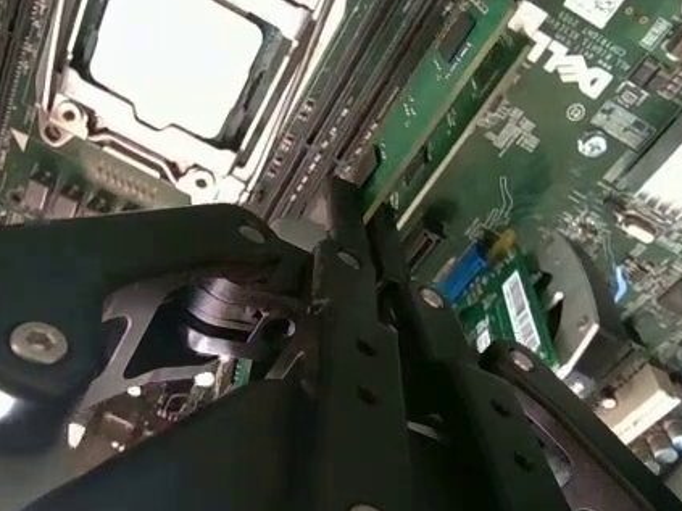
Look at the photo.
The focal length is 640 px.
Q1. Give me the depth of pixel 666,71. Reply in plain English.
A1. The camera is separated from pixel 666,71 by 181 mm.

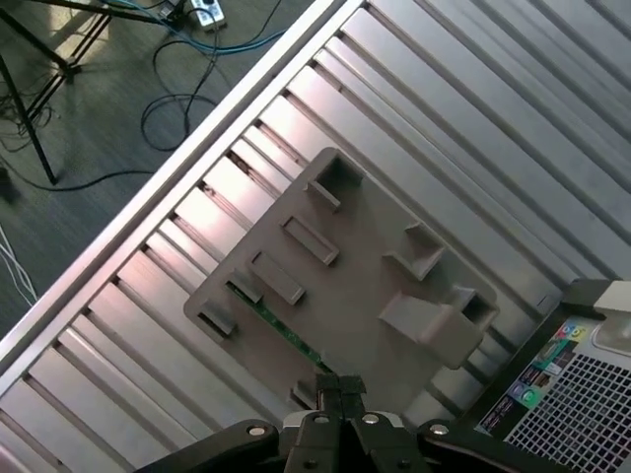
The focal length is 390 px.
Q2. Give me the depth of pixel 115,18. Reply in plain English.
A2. The camera is separated from pixel 115,18 by 1194 mm.

